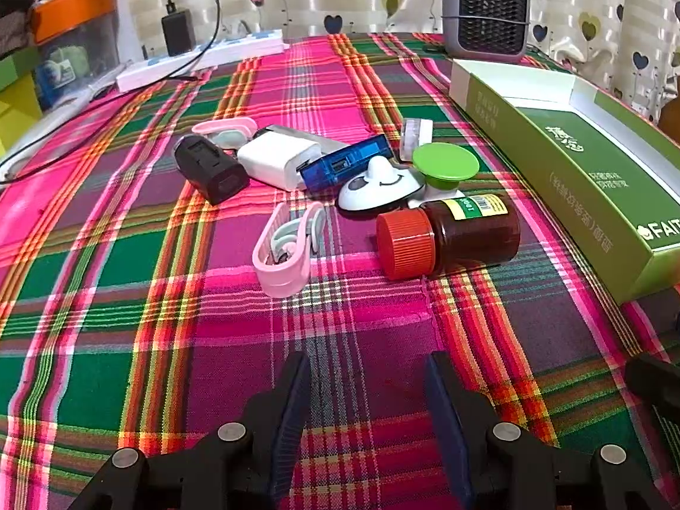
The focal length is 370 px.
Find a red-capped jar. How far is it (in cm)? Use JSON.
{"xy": [476, 231], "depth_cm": 13.8}
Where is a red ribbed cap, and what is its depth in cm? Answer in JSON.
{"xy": [403, 233], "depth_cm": 13.6}
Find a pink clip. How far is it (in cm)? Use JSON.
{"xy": [285, 239], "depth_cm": 15.2}
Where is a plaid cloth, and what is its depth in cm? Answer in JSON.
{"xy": [104, 314], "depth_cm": 14.3}
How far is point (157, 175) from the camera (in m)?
0.224
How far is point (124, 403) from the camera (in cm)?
11.4
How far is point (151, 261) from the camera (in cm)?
16.6
